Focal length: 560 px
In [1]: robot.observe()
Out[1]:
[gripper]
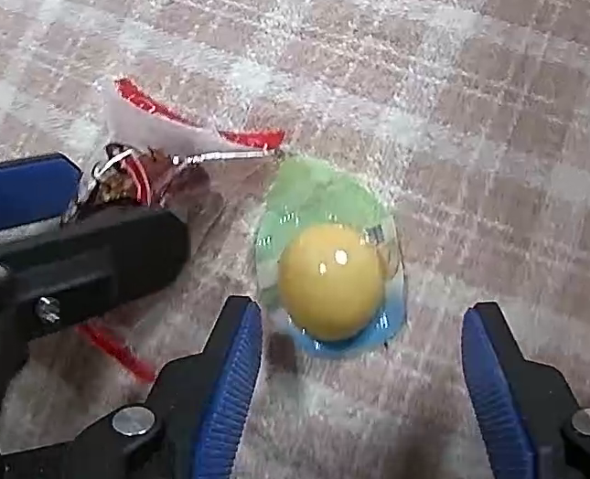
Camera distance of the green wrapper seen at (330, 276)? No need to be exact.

Looks like 131 millimetres.

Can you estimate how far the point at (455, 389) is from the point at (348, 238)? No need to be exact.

I'd say 47 millimetres.

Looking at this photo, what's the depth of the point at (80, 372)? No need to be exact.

The point at (80, 372) sits about 162 millimetres away.

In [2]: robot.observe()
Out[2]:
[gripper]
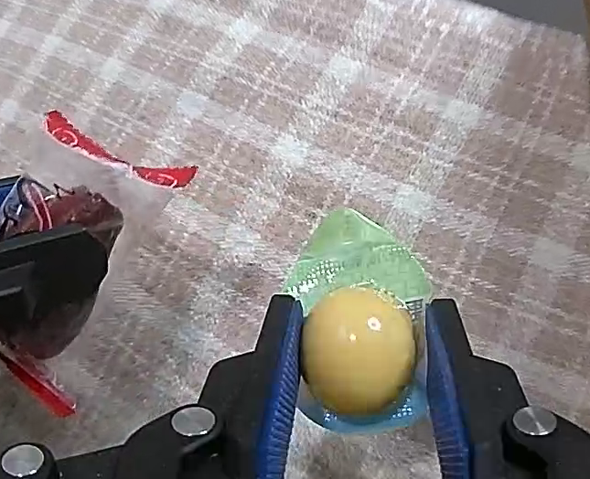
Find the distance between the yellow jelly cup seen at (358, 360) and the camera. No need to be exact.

About 111 millimetres from the camera.

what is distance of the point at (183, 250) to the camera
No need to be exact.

About 202 millimetres from the camera.

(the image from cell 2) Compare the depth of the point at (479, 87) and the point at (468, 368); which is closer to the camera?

It looks like the point at (468, 368) is nearer.

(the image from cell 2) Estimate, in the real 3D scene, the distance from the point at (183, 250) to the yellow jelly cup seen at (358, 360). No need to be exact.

107 millimetres or so.

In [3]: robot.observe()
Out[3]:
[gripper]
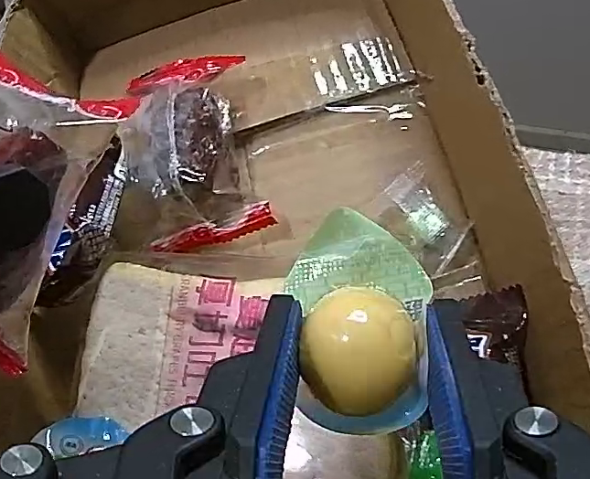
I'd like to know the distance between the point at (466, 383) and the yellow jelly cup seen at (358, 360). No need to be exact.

25 millimetres or so.

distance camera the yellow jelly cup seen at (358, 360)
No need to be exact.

Roughly 107 millimetres.

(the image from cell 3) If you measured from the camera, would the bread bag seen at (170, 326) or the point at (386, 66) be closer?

That would be the bread bag seen at (170, 326).

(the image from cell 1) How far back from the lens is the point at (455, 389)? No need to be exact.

134 millimetres, roughly.

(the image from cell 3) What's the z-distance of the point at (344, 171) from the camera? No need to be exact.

It's 218 millimetres away.

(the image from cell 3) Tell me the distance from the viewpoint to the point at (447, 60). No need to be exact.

Maybe 179 millimetres.

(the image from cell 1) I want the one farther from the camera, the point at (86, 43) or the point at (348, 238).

It would be the point at (86, 43).

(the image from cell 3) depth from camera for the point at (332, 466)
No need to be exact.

The depth is 151 millimetres.

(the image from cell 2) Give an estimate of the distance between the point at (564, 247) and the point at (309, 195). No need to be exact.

Roughly 89 millimetres in a straight line.

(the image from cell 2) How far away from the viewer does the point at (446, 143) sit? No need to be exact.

Around 189 millimetres.

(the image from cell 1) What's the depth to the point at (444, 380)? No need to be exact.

Somewhere near 135 millimetres.

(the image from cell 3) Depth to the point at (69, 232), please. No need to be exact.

About 180 millimetres from the camera.

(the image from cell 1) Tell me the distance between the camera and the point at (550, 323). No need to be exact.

Around 131 millimetres.

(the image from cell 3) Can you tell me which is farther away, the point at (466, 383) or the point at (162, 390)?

The more distant is the point at (162, 390).

